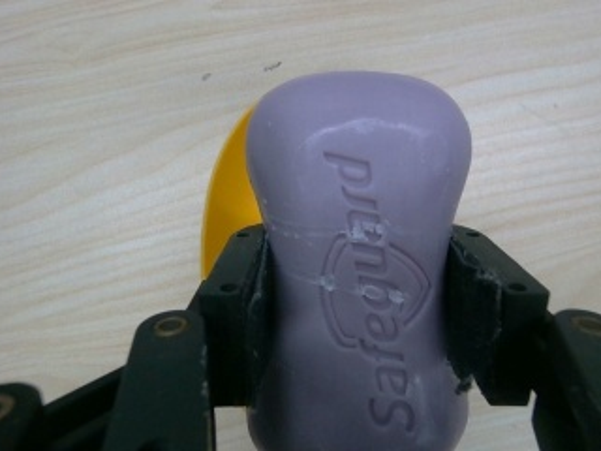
**Question:** Let me know the depth of the yellow dish at (226, 217). I need it in inches. Reply in plain English.
**Answer:** Roughly 5.2 inches.

**Question:** how far away is the surface at (2, 117) from the camera in this shot
I need it in inches. Reply in plain English.
**Answer:** Somewhere near 8.1 inches.

**Question:** What depth does the camera see the surface at (216, 207) at, in inches? Reply in plain English.
**Answer:** Somewhere near 5.2 inches.

**Question:** Estimate how far the yellow dish at (226, 217) lies from the surface at (34, 192) in the physical scene. I need it in inches. Reply in plain English.
**Answer:** Looks like 4.9 inches.

**Question:** Between the surface at (2, 117) and the surface at (66, 260), how far is it, in inches? Reply in plain English.
**Answer:** approx 3.1 inches

**Question:** From the camera, how far is the surface at (66, 260), in inches? Reply in plain English.
**Answer:** It's about 7.8 inches away.

**Question:** Depth to the surface at (34, 192), please. I need it in inches. Reply in plain English.
**Answer:** Maybe 7.9 inches.

